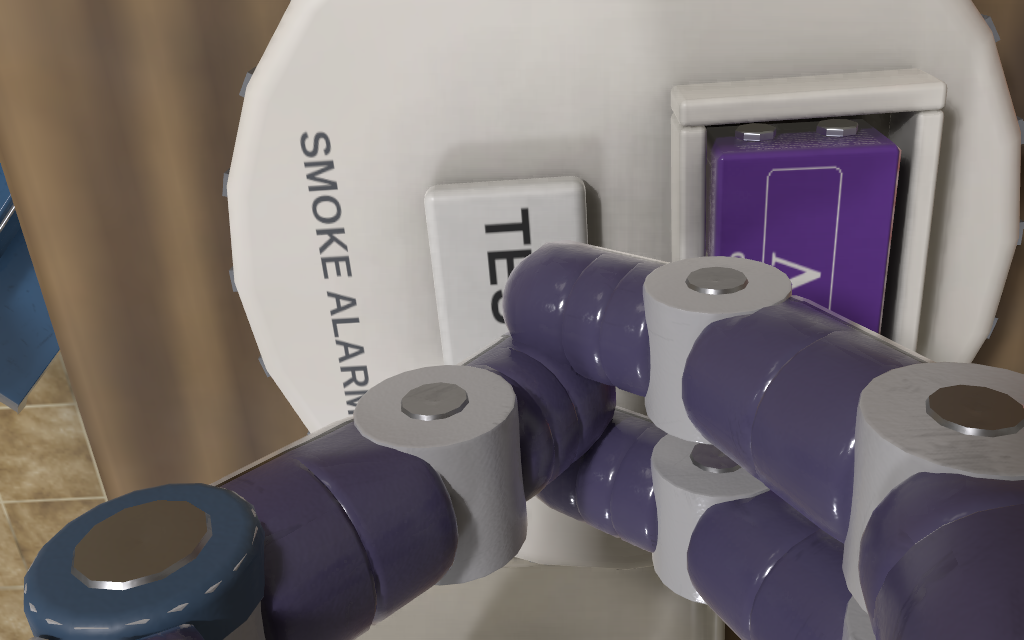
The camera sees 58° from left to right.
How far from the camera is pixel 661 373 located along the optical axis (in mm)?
103

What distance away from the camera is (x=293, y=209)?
0.16 metres

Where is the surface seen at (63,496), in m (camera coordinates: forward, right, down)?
(1.326, -0.637, 0.251)

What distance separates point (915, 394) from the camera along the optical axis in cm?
7.7

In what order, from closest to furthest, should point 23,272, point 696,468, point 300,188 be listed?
1. point 696,468
2. point 300,188
3. point 23,272

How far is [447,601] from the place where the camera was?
0.708ft

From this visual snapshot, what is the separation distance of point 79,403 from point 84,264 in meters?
0.04

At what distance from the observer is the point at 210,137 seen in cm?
17.4

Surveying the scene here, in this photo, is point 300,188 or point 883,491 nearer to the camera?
point 883,491

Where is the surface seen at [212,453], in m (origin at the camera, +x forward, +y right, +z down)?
(0.204, -0.066, 0.029)

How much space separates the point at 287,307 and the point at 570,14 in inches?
2.73

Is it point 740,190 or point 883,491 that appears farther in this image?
point 740,190

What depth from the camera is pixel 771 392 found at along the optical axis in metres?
0.09

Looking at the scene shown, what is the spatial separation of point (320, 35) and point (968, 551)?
0.387 ft

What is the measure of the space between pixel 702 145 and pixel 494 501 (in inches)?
2.55

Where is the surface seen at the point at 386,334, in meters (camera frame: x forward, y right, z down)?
(0.166, -0.022, 0.003)

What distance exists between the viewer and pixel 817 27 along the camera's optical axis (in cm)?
14.1

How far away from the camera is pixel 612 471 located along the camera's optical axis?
0.12 meters

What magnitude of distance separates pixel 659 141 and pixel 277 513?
90mm

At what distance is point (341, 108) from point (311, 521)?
8.1 centimetres

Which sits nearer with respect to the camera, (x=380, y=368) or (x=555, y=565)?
(x=380, y=368)

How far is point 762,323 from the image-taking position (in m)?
0.09

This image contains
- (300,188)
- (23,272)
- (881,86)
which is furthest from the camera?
(23,272)
